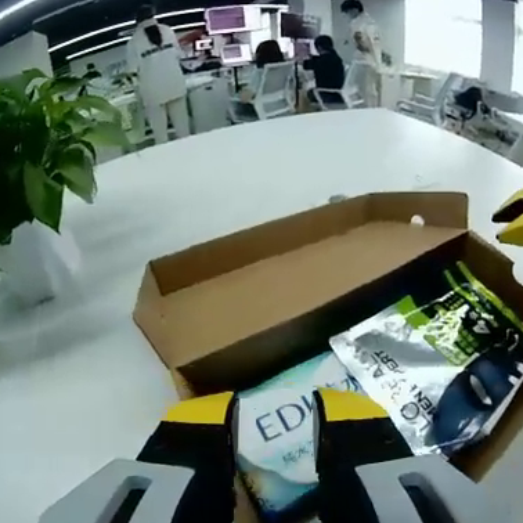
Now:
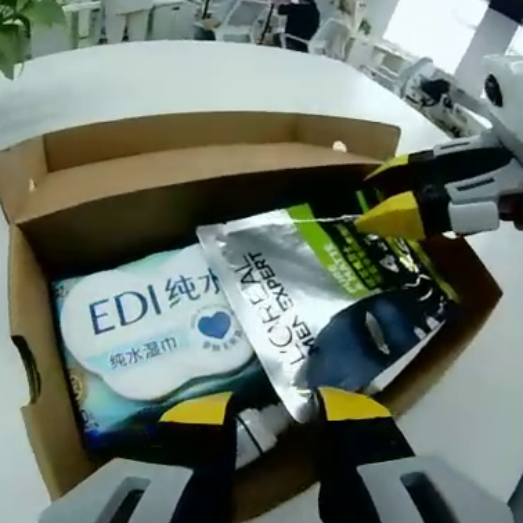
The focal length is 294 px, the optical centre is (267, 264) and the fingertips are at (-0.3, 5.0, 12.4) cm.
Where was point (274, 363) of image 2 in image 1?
[410, 432]
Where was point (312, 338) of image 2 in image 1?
[433, 407]
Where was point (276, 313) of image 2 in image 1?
[404, 394]
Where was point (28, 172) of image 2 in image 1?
[155, 308]
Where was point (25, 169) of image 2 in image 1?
[153, 307]
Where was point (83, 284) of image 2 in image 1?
[242, 402]
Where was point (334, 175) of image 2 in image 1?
[425, 261]
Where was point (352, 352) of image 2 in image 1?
[463, 410]
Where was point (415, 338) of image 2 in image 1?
[510, 384]
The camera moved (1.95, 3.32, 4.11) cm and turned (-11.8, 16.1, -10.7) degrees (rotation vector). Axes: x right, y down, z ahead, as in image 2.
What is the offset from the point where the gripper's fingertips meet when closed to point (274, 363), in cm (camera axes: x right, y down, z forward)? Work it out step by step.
Match in image 1: (410, 432)
Lens distortion: too large to triangulate
Estimated depth ≈ 12.9 cm
Right of the camera ≈ 0.3 cm
Down from the camera ≈ 4.5 cm
From the fingertips = (right, down, depth) - fingertips = (0.3, 4.5, 12.9) - (-0.3, 5.0, 12.4) = (0.6, -0.5, 0.5) cm
Between the fingers? yes
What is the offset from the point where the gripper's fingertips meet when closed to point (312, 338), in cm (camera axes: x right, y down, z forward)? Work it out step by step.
Match in image 1: (433, 407)
Lens distortion: too large to triangulate
Estimated depth ≈ 13.9 cm
Right of the camera = (x - centre x) × depth / focal length = (312 - 267) × 13.9 / 294 = 2.1 cm
Down from the camera = (y - centre y) × depth / focal length = (338 - 264) × 13.9 / 294 = 3.5 cm
From the fingertips = (right, down, depth) - fingertips = (2.1, 3.5, 13.9) - (-0.3, 5.0, 12.4) = (2.4, -1.5, 1.5) cm
Between the fingers? maybe
